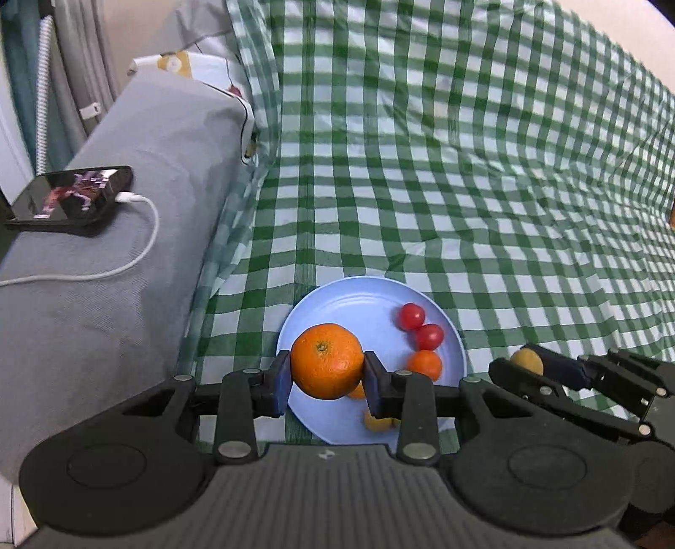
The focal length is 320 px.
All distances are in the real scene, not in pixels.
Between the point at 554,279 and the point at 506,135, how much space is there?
349 millimetres

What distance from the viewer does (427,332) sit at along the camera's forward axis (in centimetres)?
32.2

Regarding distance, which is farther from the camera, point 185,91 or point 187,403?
point 185,91

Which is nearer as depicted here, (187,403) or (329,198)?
(187,403)

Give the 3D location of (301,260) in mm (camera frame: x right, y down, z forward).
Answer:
(-34, -25, 377)

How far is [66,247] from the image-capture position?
0.608 feet

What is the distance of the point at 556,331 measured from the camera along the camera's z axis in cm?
35.6

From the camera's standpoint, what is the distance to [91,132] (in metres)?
0.527

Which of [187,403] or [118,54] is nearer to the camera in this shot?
[187,403]

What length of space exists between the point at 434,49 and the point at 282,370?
0.616 metres

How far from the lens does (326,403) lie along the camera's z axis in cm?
28.9

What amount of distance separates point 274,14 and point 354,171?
13.30 inches

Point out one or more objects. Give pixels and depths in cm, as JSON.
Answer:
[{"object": "green-and-white checked cloth", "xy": [443, 168], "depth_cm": 53.6}, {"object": "grey-covered armrest", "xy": [126, 253], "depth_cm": 20.9}, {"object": "small orange fruit", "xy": [424, 364], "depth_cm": 29.7}, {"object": "light blue plate", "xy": [349, 302], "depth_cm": 35.5}, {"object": "phone", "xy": [71, 198], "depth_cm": 19.9}]

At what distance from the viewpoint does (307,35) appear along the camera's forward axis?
43.2cm

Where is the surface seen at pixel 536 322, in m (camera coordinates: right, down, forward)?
(0.287, 0.057, 0.363)

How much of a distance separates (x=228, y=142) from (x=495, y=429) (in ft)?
1.448

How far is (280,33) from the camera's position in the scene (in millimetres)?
425

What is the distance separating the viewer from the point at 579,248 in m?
0.450
